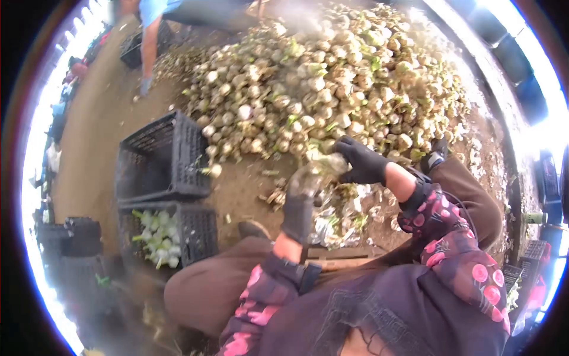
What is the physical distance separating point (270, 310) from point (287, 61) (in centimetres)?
72.0

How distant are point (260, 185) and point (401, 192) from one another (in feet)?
1.644

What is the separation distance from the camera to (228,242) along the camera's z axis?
0.685m

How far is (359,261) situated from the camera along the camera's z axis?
0.484m

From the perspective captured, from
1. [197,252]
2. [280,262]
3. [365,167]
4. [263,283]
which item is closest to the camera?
[263,283]

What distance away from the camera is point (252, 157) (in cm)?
69.0

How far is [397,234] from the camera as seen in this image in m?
0.640

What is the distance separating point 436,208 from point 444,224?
3.5 cm

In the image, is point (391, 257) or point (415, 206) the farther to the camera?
point (391, 257)

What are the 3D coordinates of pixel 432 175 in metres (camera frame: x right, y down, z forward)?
(0.491, -0.029, 0.533)

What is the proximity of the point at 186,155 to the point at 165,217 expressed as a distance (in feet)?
1.112

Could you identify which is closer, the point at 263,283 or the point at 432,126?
the point at 263,283

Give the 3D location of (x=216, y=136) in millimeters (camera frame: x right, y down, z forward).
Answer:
(-332, -193, 682)

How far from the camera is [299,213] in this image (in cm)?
32.9

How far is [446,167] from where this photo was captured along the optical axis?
45.9 centimetres

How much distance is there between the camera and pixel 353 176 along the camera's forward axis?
14.13 inches

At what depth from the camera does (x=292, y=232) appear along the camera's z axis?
326mm

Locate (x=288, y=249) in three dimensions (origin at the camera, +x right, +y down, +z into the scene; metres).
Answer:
(-0.016, 0.119, 0.317)

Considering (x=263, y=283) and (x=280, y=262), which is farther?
(x=280, y=262)

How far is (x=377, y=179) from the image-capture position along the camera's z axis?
0.343 meters

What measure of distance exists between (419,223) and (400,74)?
0.559 meters

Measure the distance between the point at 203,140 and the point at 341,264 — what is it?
0.690m

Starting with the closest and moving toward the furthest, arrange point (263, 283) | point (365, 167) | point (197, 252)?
point (263, 283)
point (365, 167)
point (197, 252)
